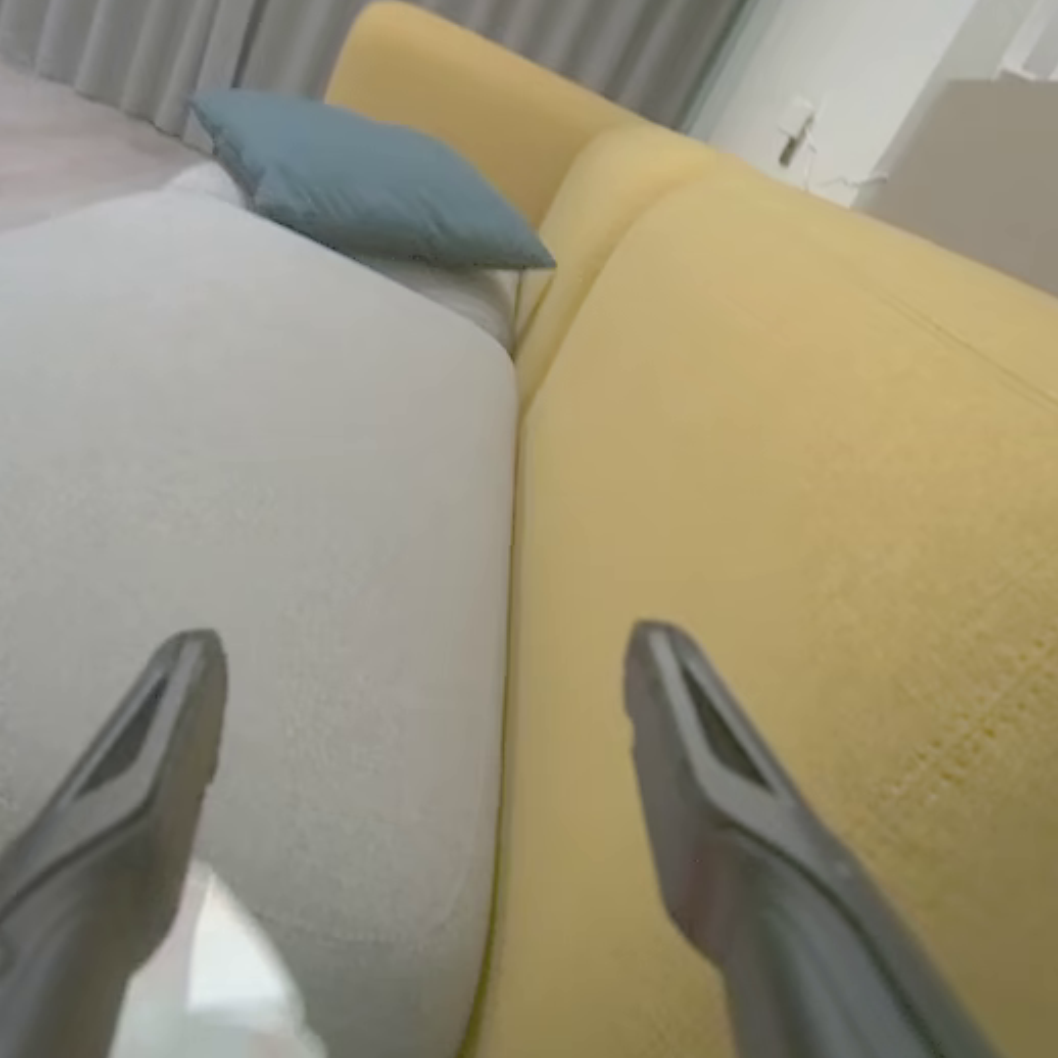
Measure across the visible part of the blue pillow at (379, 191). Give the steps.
True span: about 50.0 cm
Endpoints: (214, 141), (538, 240)
Apparent span = sqrt((538 - 214)^2 + (240 - 141)^2) = 339 px
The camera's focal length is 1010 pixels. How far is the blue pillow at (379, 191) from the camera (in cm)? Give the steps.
Distance from the camera = focal length * true span / apparent span = 1010 * 50.0 / 339 = 149.0 cm
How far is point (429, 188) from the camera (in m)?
1.48
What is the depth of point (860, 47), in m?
1.73
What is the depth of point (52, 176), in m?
2.36
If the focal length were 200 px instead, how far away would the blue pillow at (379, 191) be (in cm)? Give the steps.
Distance from the camera = focal length * true span / apparent span = 200 * 50.0 / 339 = 29.5 cm
